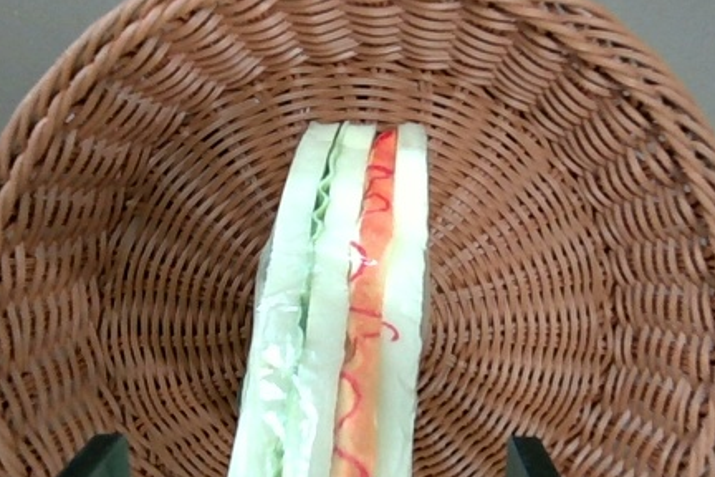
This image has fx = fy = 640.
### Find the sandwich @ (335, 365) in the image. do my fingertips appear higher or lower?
lower

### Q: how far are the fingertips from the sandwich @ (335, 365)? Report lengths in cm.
2.6 centimetres

